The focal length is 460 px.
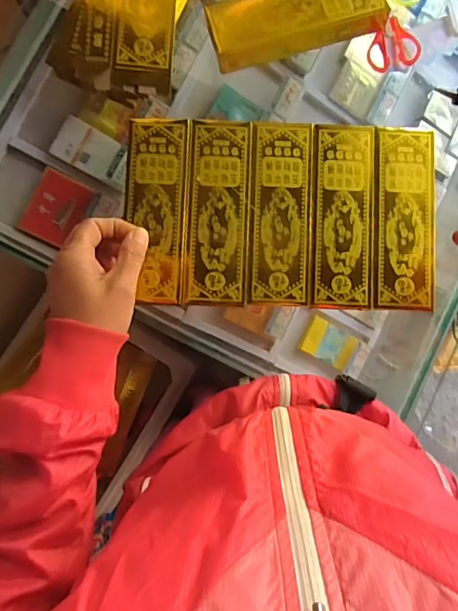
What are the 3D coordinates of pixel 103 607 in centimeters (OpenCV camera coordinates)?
(-5.3, 12.7, 20.6)

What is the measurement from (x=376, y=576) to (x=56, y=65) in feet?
1.816

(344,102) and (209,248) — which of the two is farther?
(344,102)

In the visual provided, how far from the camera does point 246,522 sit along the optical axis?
0.228 m

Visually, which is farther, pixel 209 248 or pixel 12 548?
pixel 209 248

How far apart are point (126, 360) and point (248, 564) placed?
2.369 feet

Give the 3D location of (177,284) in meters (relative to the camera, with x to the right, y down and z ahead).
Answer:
(-0.052, -0.023, 0.479)

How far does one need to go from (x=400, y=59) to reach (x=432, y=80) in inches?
8.24

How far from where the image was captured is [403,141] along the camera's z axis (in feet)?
1.549

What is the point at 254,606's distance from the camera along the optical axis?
0.194 metres

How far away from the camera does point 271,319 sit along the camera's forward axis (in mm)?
646

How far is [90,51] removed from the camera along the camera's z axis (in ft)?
1.603

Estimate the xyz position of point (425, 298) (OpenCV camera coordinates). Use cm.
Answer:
(20.4, -0.8, 46.7)

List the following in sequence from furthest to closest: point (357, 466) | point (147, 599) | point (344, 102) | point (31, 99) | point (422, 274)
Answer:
point (344, 102)
point (31, 99)
point (422, 274)
point (357, 466)
point (147, 599)

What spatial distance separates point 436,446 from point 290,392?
1.098 m

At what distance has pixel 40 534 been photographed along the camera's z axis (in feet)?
1.053

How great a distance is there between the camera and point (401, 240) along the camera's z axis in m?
0.470

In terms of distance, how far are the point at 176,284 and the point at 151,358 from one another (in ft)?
1.524

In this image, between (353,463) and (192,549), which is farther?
(353,463)

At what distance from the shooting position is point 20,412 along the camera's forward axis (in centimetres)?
32.4

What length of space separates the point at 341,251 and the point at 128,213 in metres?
0.225

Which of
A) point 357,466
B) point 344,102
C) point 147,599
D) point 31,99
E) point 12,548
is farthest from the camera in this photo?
point 344,102

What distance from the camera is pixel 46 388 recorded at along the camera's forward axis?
0.333 m
